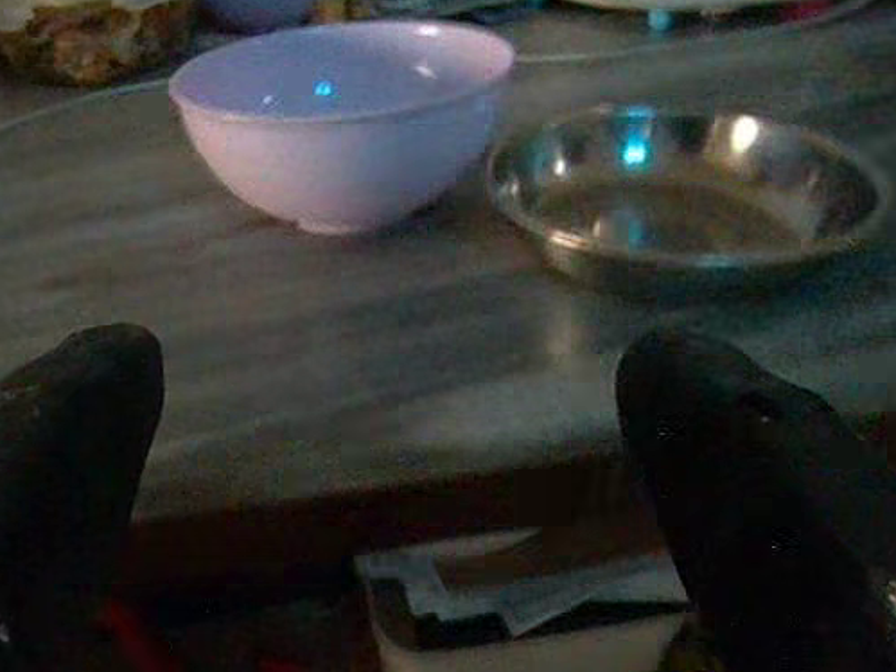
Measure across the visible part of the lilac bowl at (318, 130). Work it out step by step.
True size ~ 11.3 cm
Opposite edges: (193, 145), (498, 111)
Size in the image = sqrt((498 - 193)**2 + (145 - 111)**2) = 307 px
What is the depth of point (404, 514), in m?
0.203
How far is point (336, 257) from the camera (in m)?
0.285
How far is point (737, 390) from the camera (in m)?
0.077
